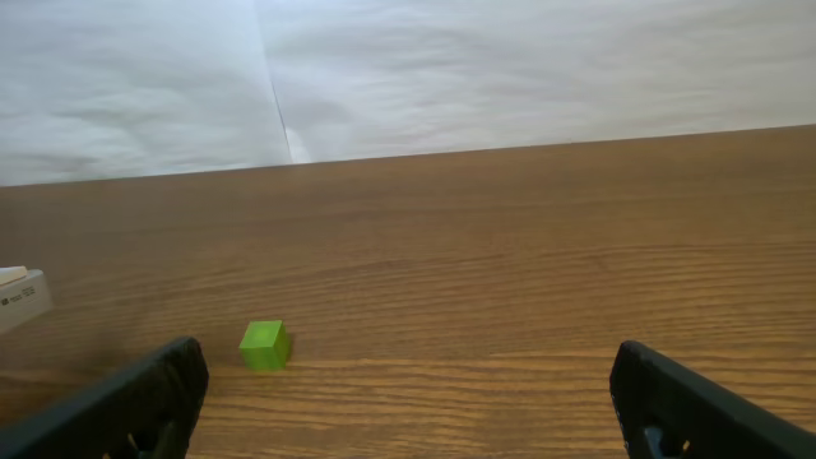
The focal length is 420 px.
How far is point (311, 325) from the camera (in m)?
0.353
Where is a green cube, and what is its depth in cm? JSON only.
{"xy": [264, 346], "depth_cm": 30.3}
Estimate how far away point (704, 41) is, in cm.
53.4
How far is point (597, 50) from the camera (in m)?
0.545
